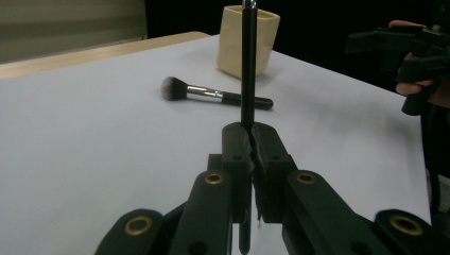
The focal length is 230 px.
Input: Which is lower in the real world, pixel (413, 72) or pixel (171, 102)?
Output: Pixel (171, 102).
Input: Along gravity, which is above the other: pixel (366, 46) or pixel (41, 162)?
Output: Pixel (366, 46).
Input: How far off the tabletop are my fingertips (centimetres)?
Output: 10.4 cm.
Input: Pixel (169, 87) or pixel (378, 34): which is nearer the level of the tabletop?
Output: Pixel (169, 87).
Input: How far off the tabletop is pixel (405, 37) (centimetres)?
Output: 13.2 cm.
